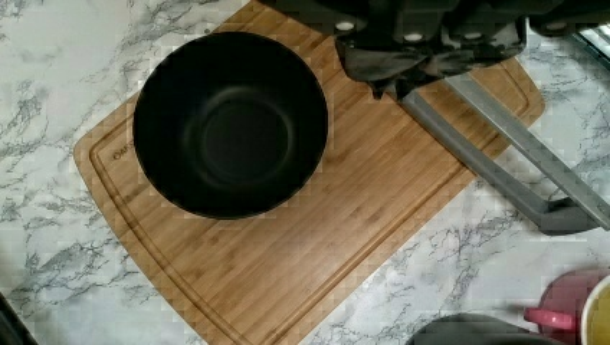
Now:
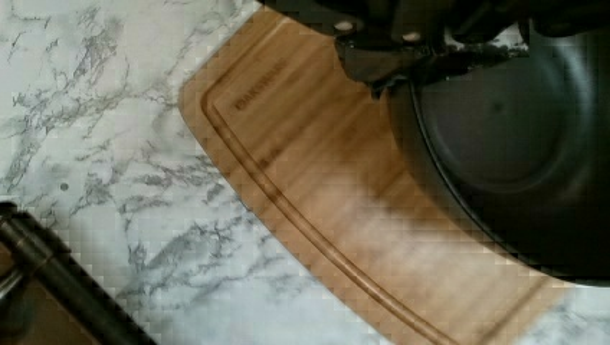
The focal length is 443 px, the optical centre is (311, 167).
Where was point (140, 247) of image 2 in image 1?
[35, 256]
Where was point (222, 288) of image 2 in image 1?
[90, 291]
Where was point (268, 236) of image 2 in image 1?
[128, 255]
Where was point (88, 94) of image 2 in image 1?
[16, 140]
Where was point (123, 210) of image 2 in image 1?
[27, 227]
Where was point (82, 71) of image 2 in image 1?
[14, 124]
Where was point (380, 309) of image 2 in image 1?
[199, 314]
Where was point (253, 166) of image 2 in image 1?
[120, 200]
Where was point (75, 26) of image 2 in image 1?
[14, 92]
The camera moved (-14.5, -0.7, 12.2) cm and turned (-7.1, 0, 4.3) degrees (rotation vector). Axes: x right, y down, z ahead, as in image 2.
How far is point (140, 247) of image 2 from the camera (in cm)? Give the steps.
In image 1: (35, 256)
Lens distortion: small
Corrected for the turn = (35, 256) rotated by (7.1, 0, -4.3) degrees = (46, 220)
Disparity in x = 46 - 140 = -94 px
Pixels from centre = 46 - 311 = -265 px
Depth = (focal length × move right - pixels from centre × move ahead) / disparity = (443 × (-14.5) - (-265) × 12.2) / (-94) = (-6423.5 - (-3233)) / (-94) = -3190.5 / (-94) = 33.9 cm
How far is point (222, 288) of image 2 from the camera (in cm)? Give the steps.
In image 1: (90, 291)
Lens distortion: small
Corrected for the turn = (90, 291) rotated by (7.1, 0, -4.3) degrees = (104, 249)
Disparity in x = 104 - 222 = -118 px
Pixels from centre = 104 - 311 = -207 px
Depth = (focal length × move right - pixels from centre × move ahead) / disparity = (443 × (-14.5) - (-207) × 12.2) / (-118) = (-6423.5 - (-2525.4)) / (-118) = -3898.1 / (-118) = 33.0 cm
